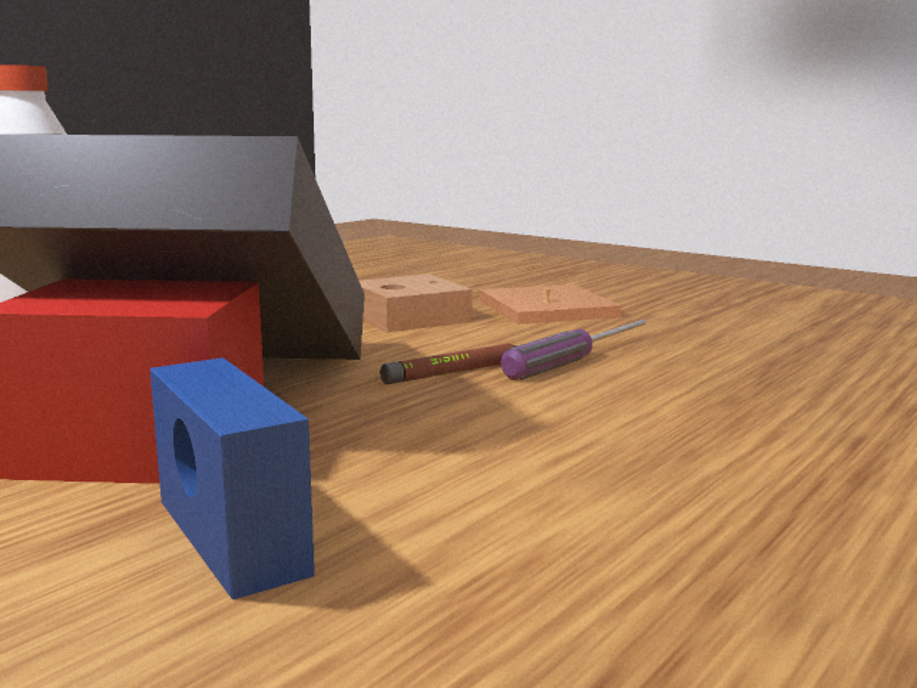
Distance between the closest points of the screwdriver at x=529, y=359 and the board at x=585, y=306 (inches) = 2
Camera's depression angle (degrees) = 15
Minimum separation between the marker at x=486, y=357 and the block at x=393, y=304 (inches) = 4
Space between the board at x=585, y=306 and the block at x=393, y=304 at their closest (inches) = 1
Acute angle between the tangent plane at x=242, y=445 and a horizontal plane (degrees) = 90
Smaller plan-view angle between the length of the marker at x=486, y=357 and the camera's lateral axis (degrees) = 33
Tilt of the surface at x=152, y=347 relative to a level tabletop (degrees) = 90
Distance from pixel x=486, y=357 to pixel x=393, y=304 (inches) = 4
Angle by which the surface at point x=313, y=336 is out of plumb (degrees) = 59
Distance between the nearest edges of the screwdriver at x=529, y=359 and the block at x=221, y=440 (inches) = 7
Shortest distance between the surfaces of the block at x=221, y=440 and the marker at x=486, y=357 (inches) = 6
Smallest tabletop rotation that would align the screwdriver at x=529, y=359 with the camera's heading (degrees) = 41
